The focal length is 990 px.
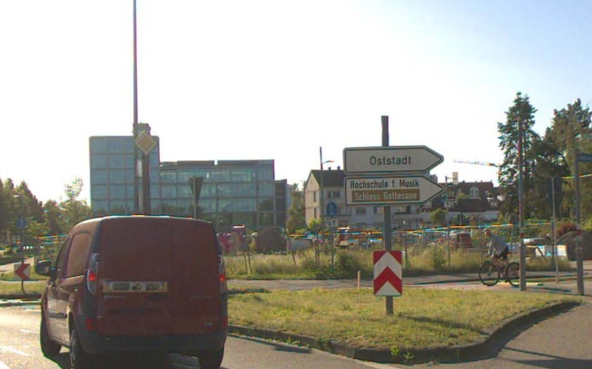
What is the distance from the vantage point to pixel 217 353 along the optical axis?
38.8ft

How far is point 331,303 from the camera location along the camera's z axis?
64.9ft

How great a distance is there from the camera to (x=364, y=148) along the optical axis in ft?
57.0

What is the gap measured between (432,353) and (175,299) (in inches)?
139

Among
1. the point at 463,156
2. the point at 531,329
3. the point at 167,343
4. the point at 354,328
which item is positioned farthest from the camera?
the point at 463,156

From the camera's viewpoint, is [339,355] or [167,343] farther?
[339,355]

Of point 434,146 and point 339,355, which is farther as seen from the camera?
point 434,146

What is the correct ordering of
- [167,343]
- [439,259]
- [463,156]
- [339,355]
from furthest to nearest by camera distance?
[439,259] > [463,156] > [339,355] > [167,343]

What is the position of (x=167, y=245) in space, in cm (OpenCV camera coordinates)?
(-140, 64, 1110)

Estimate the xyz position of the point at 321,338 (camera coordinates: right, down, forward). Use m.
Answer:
(0.37, 2.16, 14.56)

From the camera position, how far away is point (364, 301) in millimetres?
20737

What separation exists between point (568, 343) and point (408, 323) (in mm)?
2408

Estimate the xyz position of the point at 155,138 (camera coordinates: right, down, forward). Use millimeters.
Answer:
(-3200, -1005, 23399)

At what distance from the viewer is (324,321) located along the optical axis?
1587 centimetres

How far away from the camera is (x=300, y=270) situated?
38.8 m

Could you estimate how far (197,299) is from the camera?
36.6 ft

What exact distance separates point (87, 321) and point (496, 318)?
7304mm

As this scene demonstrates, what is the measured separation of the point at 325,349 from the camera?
45.4 ft

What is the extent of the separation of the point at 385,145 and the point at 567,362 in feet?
27.8

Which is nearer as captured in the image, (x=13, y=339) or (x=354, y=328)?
(x=354, y=328)

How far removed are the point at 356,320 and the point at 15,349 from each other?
5.52m

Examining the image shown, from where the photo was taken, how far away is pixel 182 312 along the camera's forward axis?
1107cm

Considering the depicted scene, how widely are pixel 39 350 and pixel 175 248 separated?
4.19m
